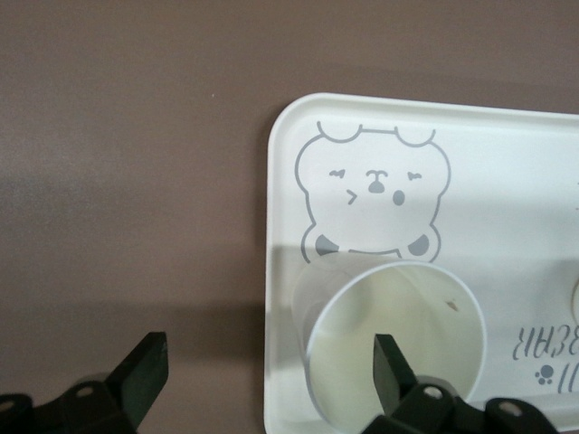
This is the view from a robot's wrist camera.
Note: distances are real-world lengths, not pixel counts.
The segment joining point (179, 50) and point (156, 86) has a length of 2.4 cm.
Along the camera's viewing axis, point (156, 86) is 19.2 cm out.
Judging by eye, point (416, 108) is 21.2 cm from the camera.
Seen from the camera, point (179, 50) lies at a depth of 19.3 cm.
